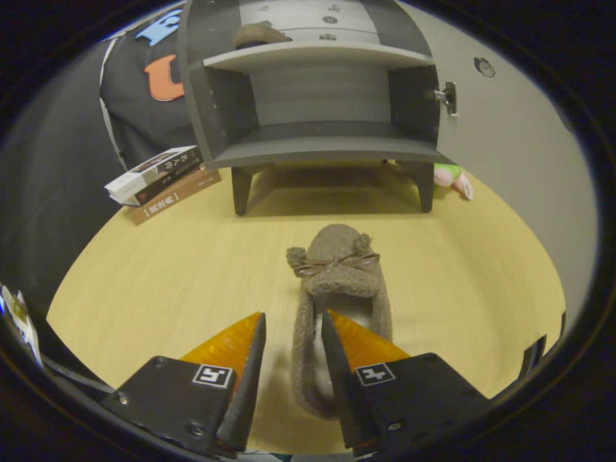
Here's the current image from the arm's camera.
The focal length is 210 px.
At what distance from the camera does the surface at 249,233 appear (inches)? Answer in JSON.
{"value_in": 13.1}
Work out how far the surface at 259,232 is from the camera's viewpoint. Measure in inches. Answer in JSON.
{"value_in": 13.1}
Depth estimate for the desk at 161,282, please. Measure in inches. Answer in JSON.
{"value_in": 9.4}
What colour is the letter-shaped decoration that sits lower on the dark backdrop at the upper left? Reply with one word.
Orange
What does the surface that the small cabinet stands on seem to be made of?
It seems to be made of light-coloured wood or a wood-look laminate.
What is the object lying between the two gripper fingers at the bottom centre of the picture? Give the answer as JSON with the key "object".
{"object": "slipper-style shoe with a bow"}
